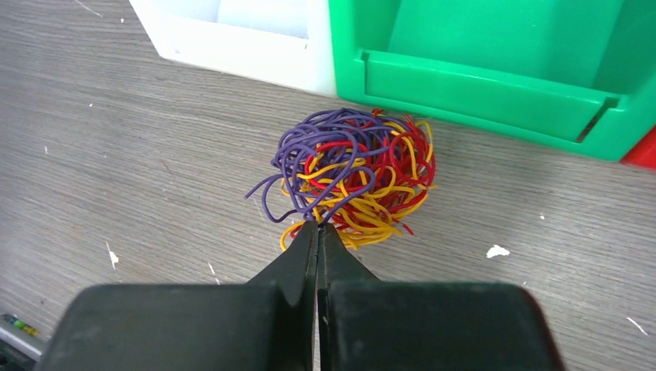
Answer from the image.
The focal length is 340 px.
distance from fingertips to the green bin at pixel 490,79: 9.4 cm
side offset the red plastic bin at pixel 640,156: Right by 12.0 cm
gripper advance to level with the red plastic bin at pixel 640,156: 0.5 cm
